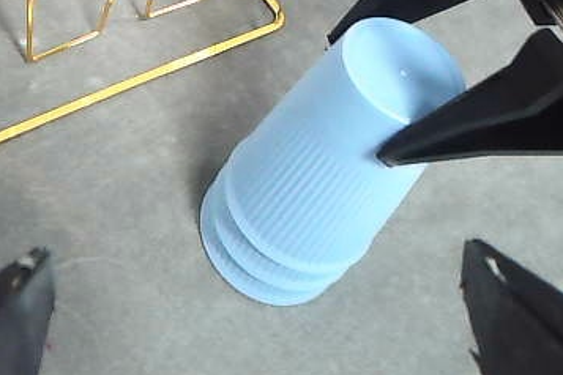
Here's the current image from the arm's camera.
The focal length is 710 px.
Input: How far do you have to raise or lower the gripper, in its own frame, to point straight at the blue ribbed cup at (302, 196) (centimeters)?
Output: It's 7.8 centimeters down.
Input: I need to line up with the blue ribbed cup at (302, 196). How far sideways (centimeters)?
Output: Best guess: 1.7 centimeters to the right.
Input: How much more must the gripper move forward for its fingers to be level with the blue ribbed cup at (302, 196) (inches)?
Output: I'd say 6.6 inches.
